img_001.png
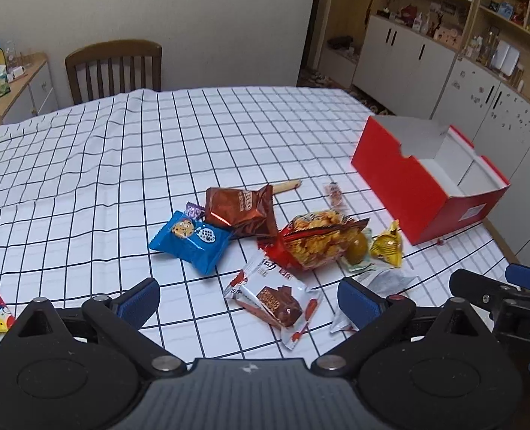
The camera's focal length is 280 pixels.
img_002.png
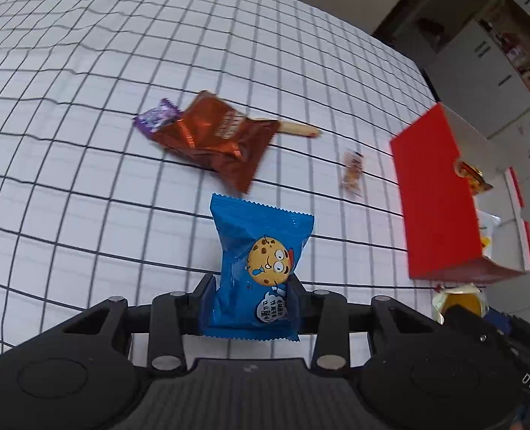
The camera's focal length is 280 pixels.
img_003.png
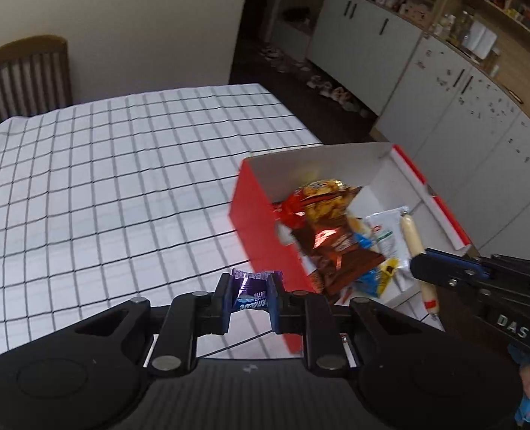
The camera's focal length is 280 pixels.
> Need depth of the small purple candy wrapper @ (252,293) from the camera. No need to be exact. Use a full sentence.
The distance from the camera to the small purple candy wrapper @ (252,293) is 0.14 m.
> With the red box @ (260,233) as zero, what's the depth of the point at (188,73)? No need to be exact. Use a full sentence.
From the viewpoint, the point at (188,73) is farther than the red box @ (260,233) by approximately 0.85 m.
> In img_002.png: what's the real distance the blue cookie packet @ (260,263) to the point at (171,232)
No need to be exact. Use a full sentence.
The blue cookie packet @ (260,263) and the point at (171,232) sit about 0.11 m from each other.
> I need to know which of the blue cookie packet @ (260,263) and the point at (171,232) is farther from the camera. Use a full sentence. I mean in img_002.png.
Of the pair the blue cookie packet @ (260,263) and the point at (171,232), the one farther out is the point at (171,232).
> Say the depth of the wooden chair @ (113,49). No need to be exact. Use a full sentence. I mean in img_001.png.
The camera sees the wooden chair @ (113,49) at a depth of 0.87 m.
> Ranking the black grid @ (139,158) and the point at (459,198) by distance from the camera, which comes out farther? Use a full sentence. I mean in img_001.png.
For the black grid @ (139,158) versus the point at (459,198), the deeper object is the black grid @ (139,158).
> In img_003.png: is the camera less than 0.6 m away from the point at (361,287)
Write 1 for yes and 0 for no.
1
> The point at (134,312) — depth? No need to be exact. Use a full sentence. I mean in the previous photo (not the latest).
From the lens, the point at (134,312) is about 0.09 m away.
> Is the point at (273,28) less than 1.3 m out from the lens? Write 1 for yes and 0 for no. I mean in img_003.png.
0
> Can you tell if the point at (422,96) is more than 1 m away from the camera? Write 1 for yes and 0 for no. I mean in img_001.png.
1
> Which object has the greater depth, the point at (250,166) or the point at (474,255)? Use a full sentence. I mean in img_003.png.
Out of the point at (250,166) and the point at (474,255), the one further from the camera is the point at (474,255).
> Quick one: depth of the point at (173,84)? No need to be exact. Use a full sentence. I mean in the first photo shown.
The point at (173,84) appears at a camera distance of 1.15 m.
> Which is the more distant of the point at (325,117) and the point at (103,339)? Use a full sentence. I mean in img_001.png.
Of the pair the point at (325,117) and the point at (103,339), the one farther out is the point at (325,117).
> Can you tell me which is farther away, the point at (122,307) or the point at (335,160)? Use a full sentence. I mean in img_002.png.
Of the pair the point at (122,307) and the point at (335,160), the one farther out is the point at (335,160).
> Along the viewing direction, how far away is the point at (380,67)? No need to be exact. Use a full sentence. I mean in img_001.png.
The range from the camera to the point at (380,67) is 2.10 m.
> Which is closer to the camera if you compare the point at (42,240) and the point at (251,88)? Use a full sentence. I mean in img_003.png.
Looking at the point at (42,240) and the point at (251,88), the camera sits closer to the point at (42,240).
